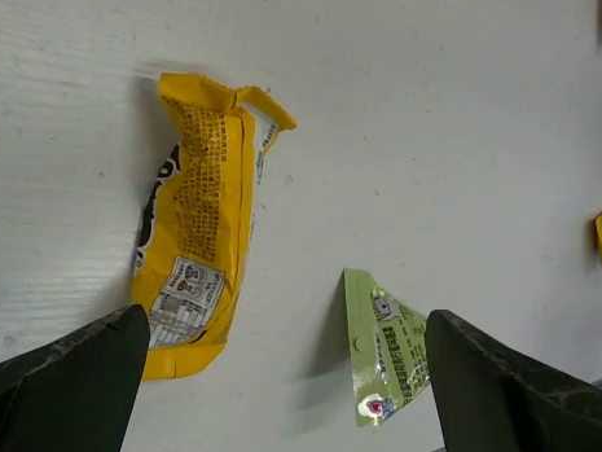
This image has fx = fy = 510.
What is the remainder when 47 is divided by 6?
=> The remainder is 5.
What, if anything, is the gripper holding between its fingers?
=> The gripper is not holding anything between its fingers.
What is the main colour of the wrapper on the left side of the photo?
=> The wrapper on the left is mainly yellow.
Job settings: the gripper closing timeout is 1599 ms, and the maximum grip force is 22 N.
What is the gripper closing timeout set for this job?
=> 1599 ms
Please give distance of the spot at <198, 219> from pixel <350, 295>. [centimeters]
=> 12.1 centimetres
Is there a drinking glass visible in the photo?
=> No, there is not.
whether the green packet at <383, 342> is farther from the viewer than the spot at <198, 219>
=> Yes
